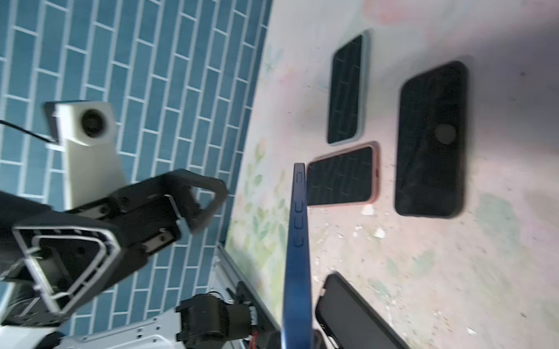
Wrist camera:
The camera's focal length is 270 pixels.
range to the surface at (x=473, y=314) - 233 millimetres
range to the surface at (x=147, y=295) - 770 millimetres
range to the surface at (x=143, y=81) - 689 millimetres
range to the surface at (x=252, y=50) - 800 millimetres
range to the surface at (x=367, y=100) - 390 millimetres
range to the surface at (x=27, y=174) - 615 millimetres
